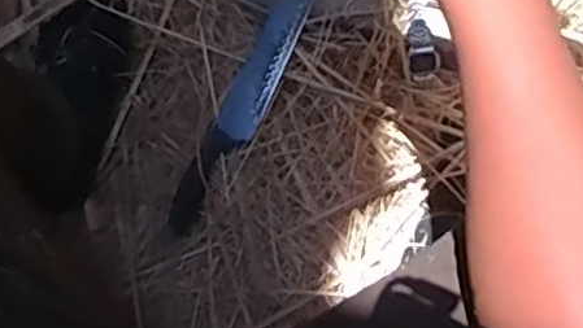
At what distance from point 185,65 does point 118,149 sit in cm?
12.4

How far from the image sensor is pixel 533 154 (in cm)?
33.3

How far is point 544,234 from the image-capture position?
0.319 m

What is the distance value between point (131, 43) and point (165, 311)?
0.972 ft

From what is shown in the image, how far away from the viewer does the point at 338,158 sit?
0.799 meters

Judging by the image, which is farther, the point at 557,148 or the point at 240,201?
the point at 240,201

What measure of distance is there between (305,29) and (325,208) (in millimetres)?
190

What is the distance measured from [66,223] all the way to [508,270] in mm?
618

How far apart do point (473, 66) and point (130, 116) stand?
553 mm

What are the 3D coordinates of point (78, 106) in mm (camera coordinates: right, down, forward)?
(-236, -63, 802)

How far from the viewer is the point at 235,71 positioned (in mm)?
794

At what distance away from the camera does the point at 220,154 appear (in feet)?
2.577

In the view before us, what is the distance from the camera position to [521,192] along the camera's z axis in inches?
13.04

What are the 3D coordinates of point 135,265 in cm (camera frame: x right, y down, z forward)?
(-16.9, 10.8, 79.7)

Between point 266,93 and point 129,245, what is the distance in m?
0.227

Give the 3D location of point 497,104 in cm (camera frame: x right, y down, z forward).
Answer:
(9.5, -2.8, 34.8)

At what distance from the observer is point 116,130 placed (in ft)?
2.754

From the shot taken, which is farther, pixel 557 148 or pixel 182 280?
pixel 182 280

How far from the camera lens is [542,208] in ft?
1.061

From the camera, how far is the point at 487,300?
1.101 ft

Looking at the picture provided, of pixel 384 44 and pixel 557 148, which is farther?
pixel 384 44
